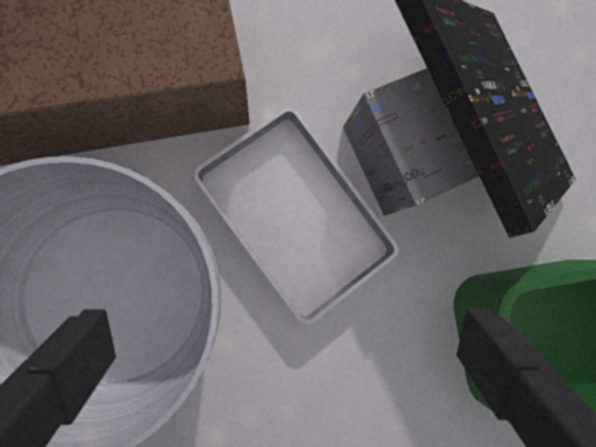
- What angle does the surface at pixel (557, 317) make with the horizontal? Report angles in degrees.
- 0°
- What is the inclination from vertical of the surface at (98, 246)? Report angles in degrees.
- 90°
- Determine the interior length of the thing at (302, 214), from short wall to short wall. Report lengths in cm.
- 9.7 centimetres
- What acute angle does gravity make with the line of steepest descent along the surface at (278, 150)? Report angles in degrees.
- 90°
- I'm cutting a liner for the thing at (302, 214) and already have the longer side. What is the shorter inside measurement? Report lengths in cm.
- 6.2 centimetres
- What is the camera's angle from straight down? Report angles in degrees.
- 8°
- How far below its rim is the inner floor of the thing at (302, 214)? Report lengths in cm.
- 1.2 centimetres
